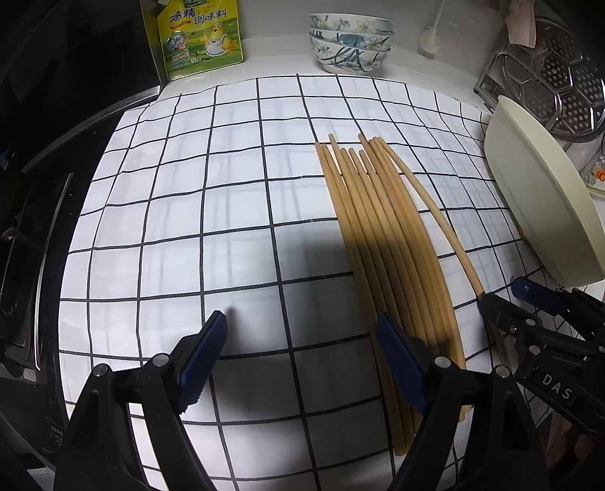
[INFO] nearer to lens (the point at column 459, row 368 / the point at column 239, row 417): the point at column 459, row 368
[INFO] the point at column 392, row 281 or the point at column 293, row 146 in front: the point at column 392, row 281
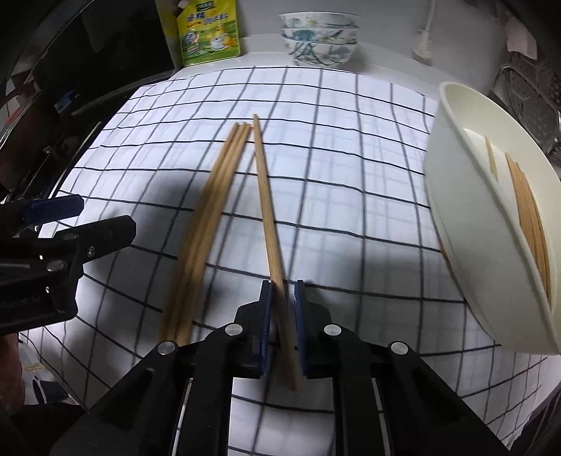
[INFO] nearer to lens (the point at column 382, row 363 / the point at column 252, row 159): the point at column 382, row 363
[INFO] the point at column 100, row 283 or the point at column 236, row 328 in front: the point at column 236, row 328
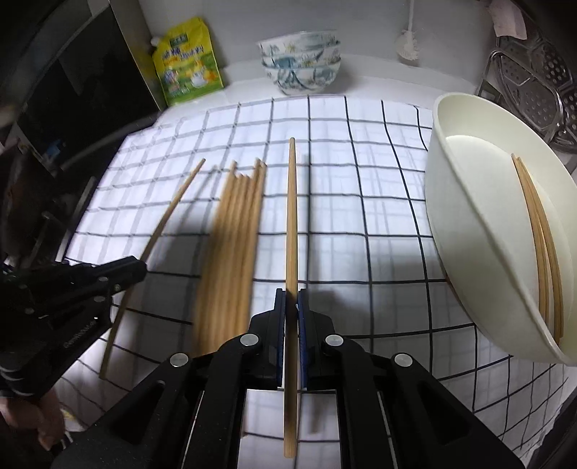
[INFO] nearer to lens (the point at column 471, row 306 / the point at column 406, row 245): the point at column 471, row 306
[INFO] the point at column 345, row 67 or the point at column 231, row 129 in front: the point at column 231, row 129
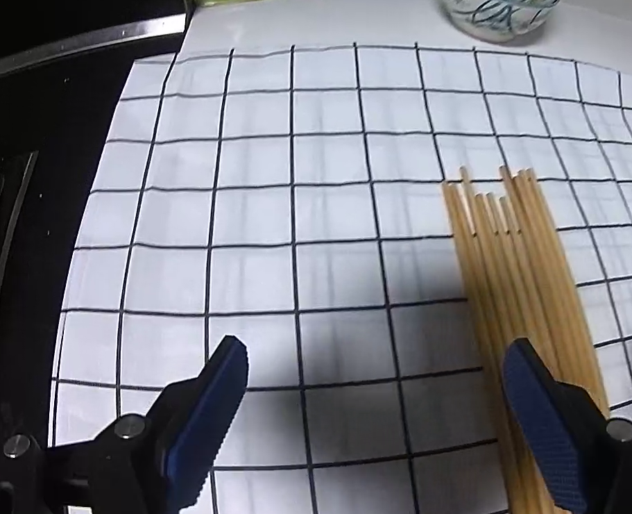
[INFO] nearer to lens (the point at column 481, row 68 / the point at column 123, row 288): the point at column 123, row 288
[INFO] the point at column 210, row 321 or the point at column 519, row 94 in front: the point at column 210, row 321
